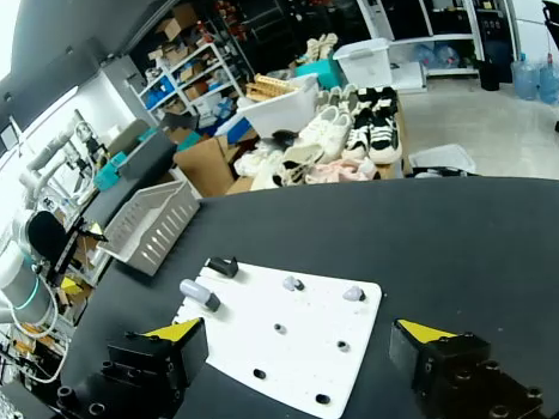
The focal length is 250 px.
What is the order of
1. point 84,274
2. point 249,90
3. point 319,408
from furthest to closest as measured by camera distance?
point 84,274 → point 249,90 → point 319,408

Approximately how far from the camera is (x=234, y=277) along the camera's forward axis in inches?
14.77

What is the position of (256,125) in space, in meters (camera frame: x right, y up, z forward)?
(-0.130, 0.468, 1.344)

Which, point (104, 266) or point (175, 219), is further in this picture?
point (104, 266)

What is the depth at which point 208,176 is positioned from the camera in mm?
1720

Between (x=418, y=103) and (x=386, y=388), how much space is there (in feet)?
8.378

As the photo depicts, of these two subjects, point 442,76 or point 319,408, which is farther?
point 442,76

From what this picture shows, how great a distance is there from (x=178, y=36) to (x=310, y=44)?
285.4cm

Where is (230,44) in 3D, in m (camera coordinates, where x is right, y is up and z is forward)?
(-0.706, 2.253, 2.880)

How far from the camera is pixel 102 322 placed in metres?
0.484

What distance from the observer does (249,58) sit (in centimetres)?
319.8

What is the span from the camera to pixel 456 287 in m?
0.214

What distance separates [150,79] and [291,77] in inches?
146.96

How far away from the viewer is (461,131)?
150.6cm

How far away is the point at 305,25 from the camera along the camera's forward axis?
2.867 m

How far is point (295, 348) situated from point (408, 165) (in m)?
1.285

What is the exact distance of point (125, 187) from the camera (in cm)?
140.0

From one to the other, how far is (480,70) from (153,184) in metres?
3.116

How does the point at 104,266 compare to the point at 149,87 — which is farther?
the point at 149,87

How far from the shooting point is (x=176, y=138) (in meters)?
3.333

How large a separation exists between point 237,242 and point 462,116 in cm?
215.7

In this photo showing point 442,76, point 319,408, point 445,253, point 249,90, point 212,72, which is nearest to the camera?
point 319,408

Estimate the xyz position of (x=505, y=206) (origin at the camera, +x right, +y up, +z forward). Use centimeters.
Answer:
(30.3, 1.2, 24.0)
